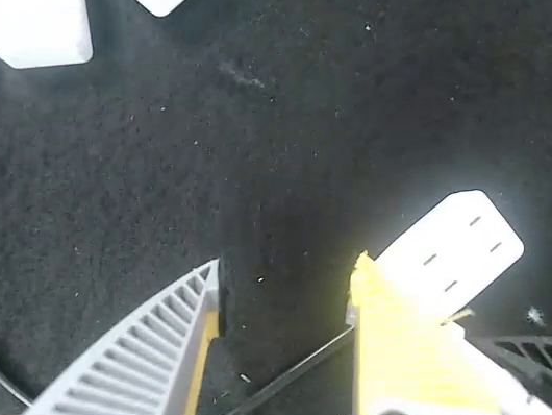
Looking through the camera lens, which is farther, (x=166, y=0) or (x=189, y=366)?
(x=166, y=0)

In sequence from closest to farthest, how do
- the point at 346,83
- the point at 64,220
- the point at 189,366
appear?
the point at 189,366, the point at 64,220, the point at 346,83

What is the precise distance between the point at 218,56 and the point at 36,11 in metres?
0.064

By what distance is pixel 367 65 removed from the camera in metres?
0.194

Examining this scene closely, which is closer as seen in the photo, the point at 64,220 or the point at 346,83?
the point at 64,220

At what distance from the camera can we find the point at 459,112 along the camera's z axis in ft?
0.643

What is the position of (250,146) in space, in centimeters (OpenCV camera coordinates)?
(-1.0, -2.4, 18.3)

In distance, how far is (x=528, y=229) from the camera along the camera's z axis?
193 mm

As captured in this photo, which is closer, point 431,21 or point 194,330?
point 194,330

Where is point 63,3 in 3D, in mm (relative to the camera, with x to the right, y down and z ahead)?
(-73, -70, 163)

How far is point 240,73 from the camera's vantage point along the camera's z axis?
7.36 inches

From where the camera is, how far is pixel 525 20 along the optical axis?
0.206 metres

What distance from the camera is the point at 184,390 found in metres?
0.091

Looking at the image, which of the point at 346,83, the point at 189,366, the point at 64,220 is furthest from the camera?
the point at 346,83

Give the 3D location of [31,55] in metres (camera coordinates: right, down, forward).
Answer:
(-0.086, -0.053, 0.167)

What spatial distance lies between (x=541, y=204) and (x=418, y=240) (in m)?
0.065

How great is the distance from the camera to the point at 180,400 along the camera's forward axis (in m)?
0.088

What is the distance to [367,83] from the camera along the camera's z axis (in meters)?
0.193

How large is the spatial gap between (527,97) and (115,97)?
0.551 feet

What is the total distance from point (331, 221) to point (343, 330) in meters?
0.041

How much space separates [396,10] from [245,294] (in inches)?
5.18

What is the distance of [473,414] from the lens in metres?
0.075

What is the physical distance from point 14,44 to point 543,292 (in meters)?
0.216
